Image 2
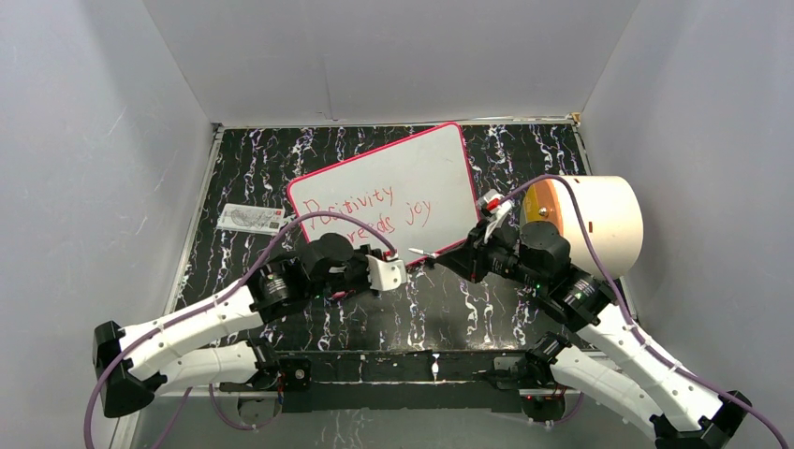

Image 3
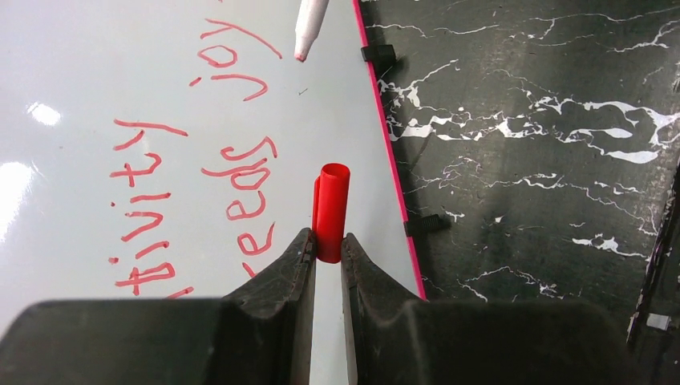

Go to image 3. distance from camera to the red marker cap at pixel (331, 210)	13.0 centimetres
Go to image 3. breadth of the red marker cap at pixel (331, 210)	1.3 centimetres
